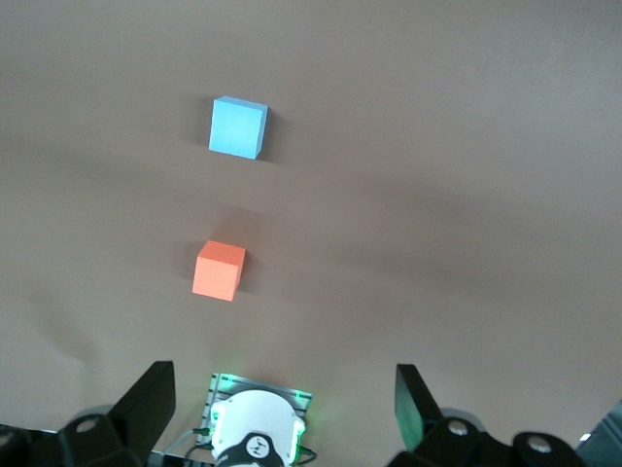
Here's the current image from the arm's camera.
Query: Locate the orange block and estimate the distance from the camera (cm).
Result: (220, 271), 54.9 cm
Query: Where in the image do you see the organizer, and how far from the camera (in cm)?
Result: Not in this picture.
